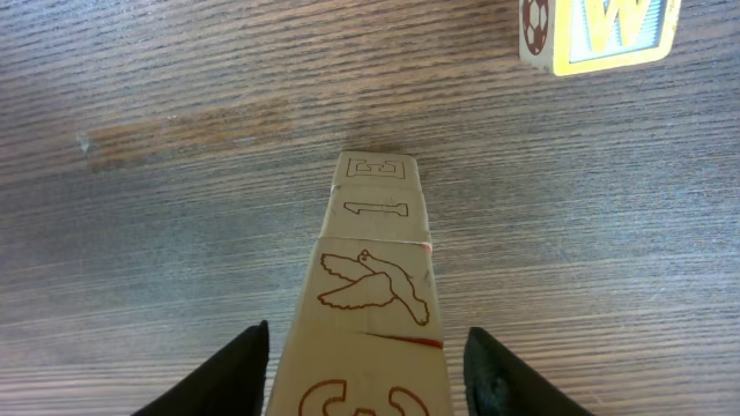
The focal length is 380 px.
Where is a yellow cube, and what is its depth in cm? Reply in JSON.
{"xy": [582, 35], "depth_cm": 9.7}
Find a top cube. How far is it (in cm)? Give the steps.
Position in the image: (365, 169)
Edge pixels: (337, 169), (418, 171)
Span in the image = sqrt((418 - 337)^2 + (171 - 169)^2) = 81 px
True span: about 2.9 cm
Distance from the camera = focal length * true span / span in the image = 380 * 2.9 / 81 = 13.6 cm
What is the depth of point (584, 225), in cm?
16.1
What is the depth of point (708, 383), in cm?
20.8
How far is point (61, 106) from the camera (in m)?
0.146
